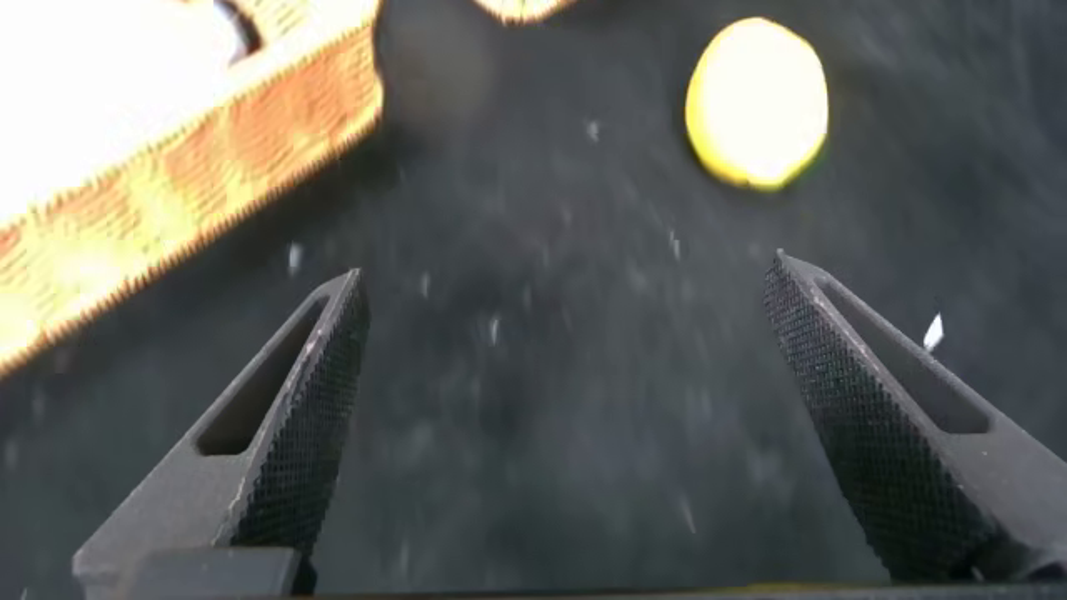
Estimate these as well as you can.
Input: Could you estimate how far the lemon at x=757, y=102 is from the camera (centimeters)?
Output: 25.7
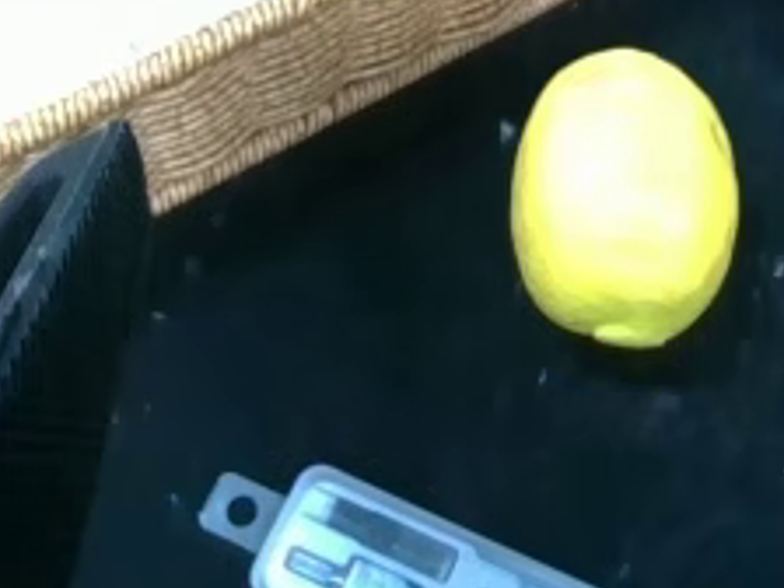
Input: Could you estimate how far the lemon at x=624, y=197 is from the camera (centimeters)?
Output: 27.9
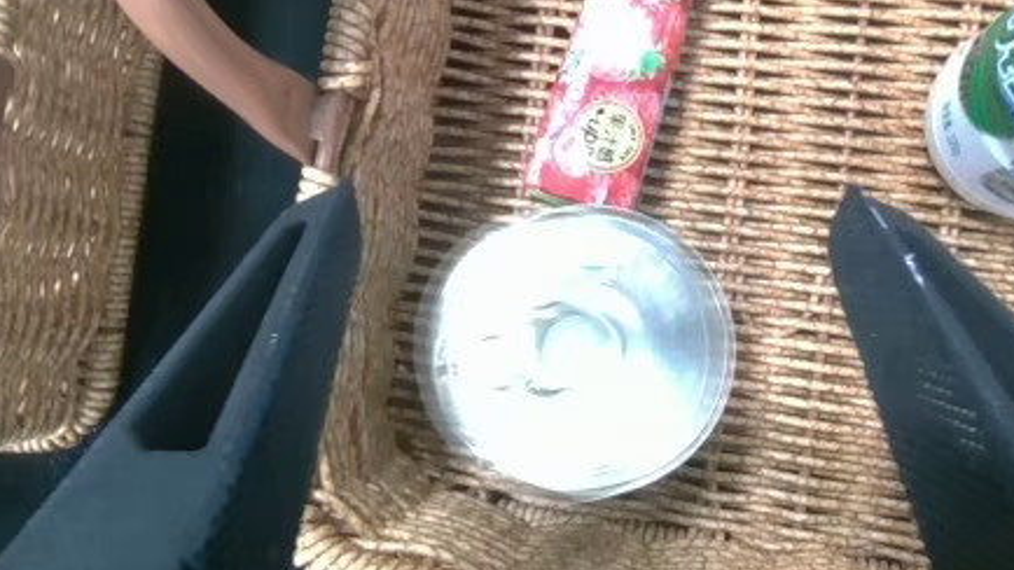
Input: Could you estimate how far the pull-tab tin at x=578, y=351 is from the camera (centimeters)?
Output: 17.7
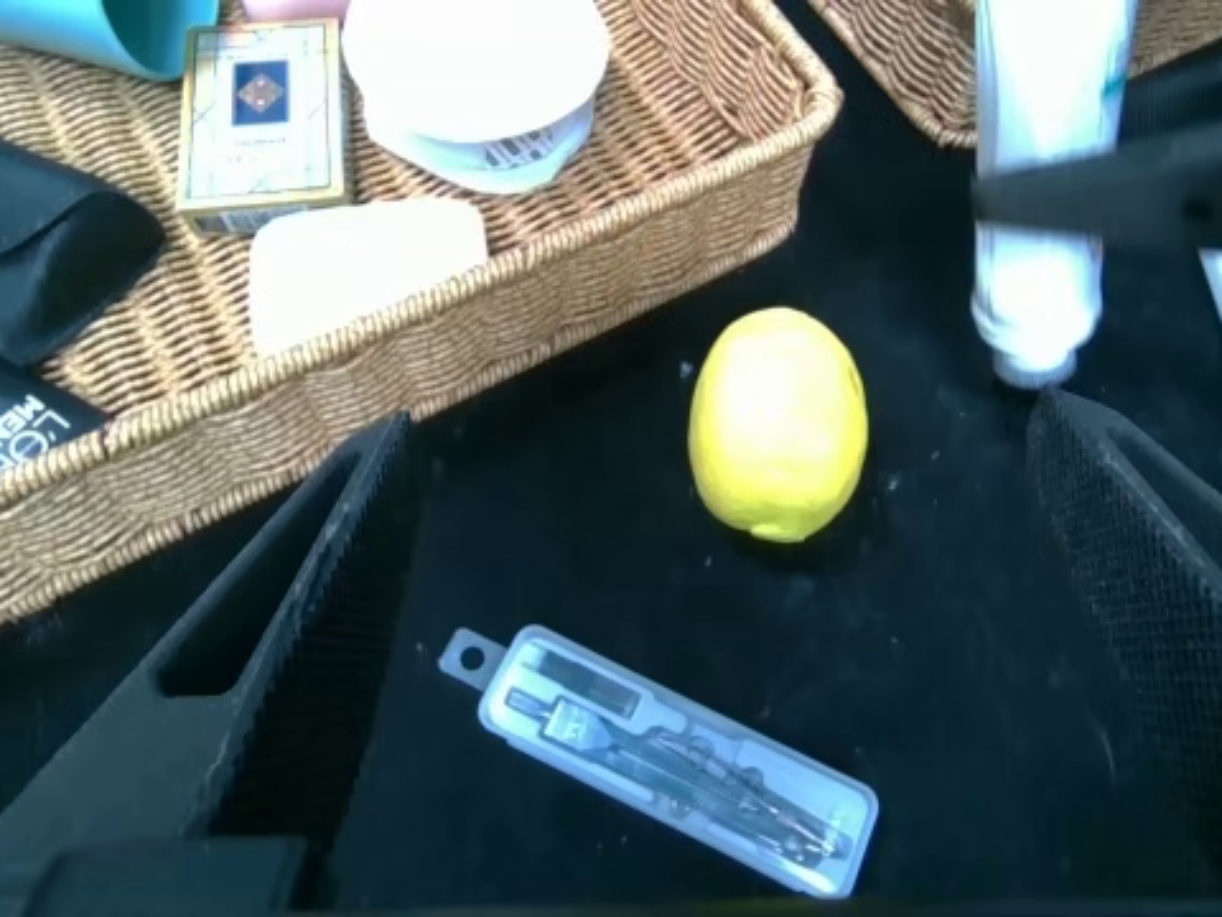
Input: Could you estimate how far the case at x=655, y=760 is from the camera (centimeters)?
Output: 25.5
